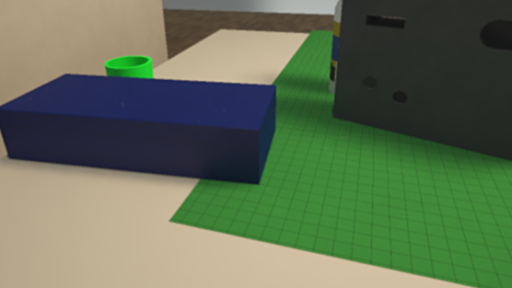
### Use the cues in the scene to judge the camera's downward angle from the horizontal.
approximately 29°

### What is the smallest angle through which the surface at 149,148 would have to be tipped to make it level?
approximately 90°

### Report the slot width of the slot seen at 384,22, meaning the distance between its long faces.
approximately 1 cm

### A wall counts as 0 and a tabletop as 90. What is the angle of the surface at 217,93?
approximately 90°

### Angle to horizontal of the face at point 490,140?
approximately 90°

